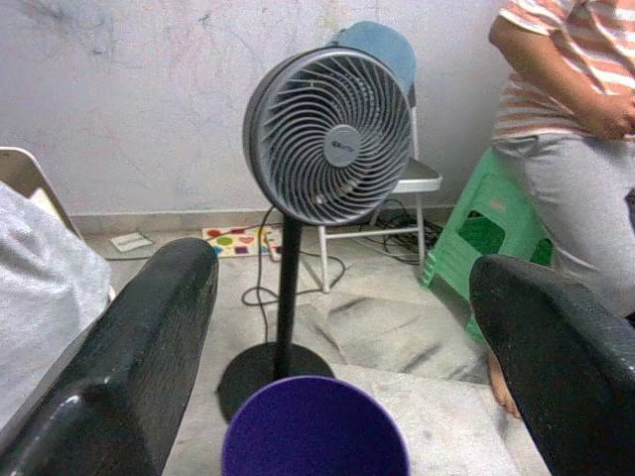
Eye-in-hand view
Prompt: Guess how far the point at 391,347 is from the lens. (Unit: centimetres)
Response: Approximately 116.0 centimetres.

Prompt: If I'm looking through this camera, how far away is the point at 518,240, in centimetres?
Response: Roughly 109.9 centimetres from the viewpoint.

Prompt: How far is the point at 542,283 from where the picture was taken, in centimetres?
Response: 7.8 centimetres.

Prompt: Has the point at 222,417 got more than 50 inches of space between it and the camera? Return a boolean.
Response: false

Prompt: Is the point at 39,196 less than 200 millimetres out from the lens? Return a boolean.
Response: false

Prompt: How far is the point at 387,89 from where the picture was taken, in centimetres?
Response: Estimated at 58.9 centimetres.

